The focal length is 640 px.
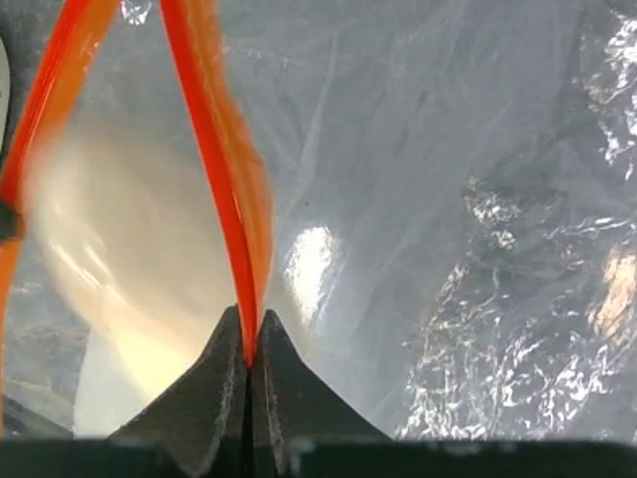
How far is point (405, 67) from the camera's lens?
29.4 centimetres

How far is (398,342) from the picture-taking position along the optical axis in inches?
12.01

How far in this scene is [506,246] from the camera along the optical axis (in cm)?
28.5

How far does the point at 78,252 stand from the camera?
1.159 ft

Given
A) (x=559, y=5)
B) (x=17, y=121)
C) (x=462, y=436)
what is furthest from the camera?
(x=17, y=121)

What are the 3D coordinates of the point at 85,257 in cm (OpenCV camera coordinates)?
(-13.3, 1.1, 35.2)

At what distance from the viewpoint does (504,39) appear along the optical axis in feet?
0.91

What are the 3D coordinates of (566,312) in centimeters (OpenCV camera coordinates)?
(10.4, 3.1, 27.9)

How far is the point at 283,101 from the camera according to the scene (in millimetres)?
316

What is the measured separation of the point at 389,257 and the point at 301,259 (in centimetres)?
4.5

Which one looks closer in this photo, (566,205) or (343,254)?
(566,205)

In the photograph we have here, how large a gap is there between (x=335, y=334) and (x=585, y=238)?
12.0 centimetres

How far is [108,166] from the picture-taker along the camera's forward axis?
346 millimetres

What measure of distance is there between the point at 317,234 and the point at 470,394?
102mm

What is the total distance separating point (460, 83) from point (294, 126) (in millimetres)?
81

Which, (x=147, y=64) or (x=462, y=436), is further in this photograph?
(x=147, y=64)

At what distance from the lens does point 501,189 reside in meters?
0.28

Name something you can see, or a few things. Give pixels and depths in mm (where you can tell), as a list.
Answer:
- zip-top bag [475, 168]: 287 mm
- zipper [207, 103]
